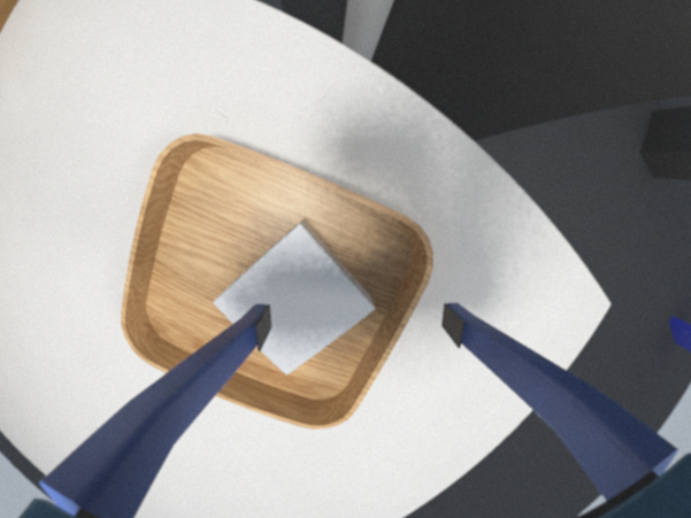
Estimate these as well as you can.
In the actual world, the tray located at (229, 230) is how far from the box located at (298, 296), in millimetres? -> 63
Estimate how far the spot at (131, 106) lies from the spot at (41, 424) in the physical scene. Measure in millimetres. -> 448
I want to know how far the spot at (154, 293) is from the spot at (91, 89). Measure in millimetres. -> 176
